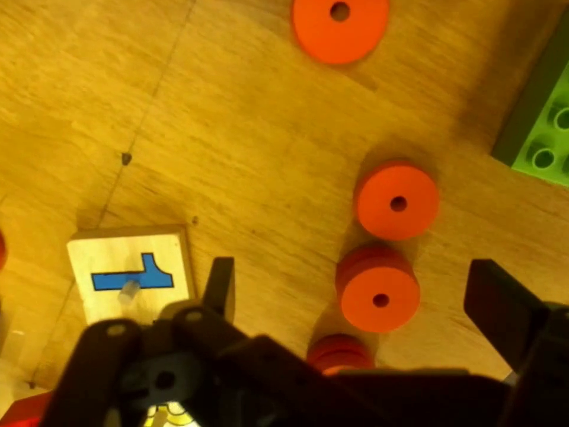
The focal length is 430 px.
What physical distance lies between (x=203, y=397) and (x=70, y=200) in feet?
0.433

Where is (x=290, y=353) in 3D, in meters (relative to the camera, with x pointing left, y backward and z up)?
(-0.001, -0.093, -0.030)

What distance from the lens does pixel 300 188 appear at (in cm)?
20.1

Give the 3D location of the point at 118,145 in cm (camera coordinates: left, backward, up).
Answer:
(7.5, -19.3, 3.1)

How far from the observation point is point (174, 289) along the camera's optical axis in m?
0.207

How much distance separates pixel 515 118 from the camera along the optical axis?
18.3 cm

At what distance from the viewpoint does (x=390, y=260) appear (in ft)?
0.652

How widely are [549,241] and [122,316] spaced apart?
8.21 inches

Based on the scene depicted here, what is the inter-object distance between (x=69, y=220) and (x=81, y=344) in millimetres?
124

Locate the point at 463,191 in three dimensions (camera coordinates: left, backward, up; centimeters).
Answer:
(-8.1, -20.0, 1.0)

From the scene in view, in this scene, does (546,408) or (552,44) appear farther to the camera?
(552,44)

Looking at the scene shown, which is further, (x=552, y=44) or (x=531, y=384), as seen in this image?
(x=552, y=44)

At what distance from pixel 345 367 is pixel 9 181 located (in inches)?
7.20

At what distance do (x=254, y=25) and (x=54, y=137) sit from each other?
101mm

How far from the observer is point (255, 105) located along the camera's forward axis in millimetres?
187

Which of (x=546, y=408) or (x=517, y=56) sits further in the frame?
(x=517, y=56)

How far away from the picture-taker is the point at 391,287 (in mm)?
197

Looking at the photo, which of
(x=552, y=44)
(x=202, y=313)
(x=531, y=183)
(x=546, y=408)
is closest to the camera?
(x=546, y=408)

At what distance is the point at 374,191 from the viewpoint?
0.190 m

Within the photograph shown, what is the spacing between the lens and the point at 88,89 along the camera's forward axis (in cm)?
18.4

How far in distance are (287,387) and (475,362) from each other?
0.190 m

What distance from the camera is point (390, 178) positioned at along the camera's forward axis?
7.37 inches

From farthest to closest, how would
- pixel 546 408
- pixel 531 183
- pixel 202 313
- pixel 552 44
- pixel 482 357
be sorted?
1. pixel 482 357
2. pixel 531 183
3. pixel 552 44
4. pixel 202 313
5. pixel 546 408
